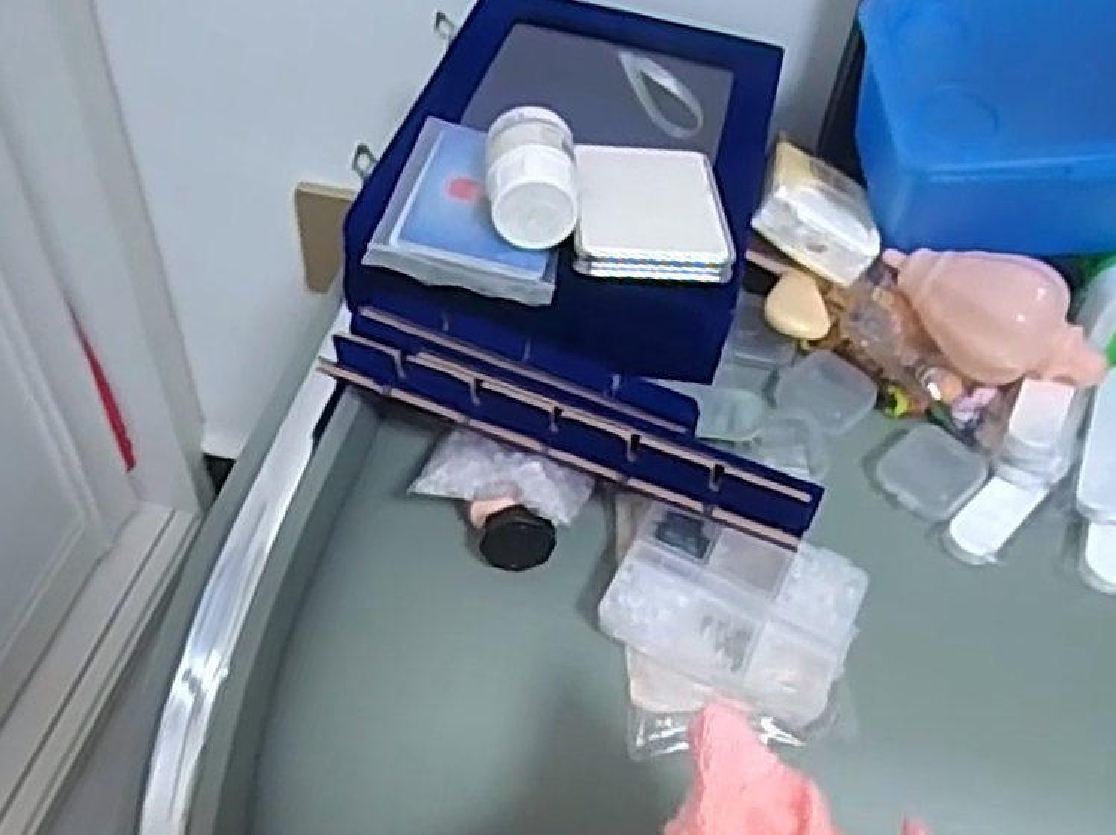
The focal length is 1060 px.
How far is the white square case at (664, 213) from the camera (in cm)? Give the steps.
Edge pixels: (574, 245), (734, 245)
True size: about 6.1 cm
Size in the image = 734 - 574 = 160 px
Distance from the camera = focal length * true size / size in the image = 1060 * 6.1 / 160 = 40.4 cm
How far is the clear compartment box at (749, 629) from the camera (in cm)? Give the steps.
Edge pixels: (603, 593), (846, 659)
True size: about 8.8 cm
Size in the image = sqrt((846 - 603)^2 + (659 - 593)^2) = 252 px
Distance from the camera = focal length * true size / size in the image = 1060 * 8.8 / 252 = 37.0 cm
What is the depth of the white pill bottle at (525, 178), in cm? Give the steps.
Edge pixels: (532, 105), (531, 250)
True size: about 5.4 cm
Size in the image = sqrt((532 - 531)^2 + (250 - 105)^2) = 145 px
Distance from the camera = focal length * true size / size in the image = 1060 * 5.4 / 145 = 39.5 cm
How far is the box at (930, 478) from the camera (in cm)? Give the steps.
Edge pixels: (895, 441), (965, 502)
True size: about 3.7 cm
Size in the image = sqrt((965 - 895)^2 + (502 - 441)^2) = 93 px
Distance from the camera = focal length * true size / size in the image = 1060 * 3.7 / 93 = 42.2 cm
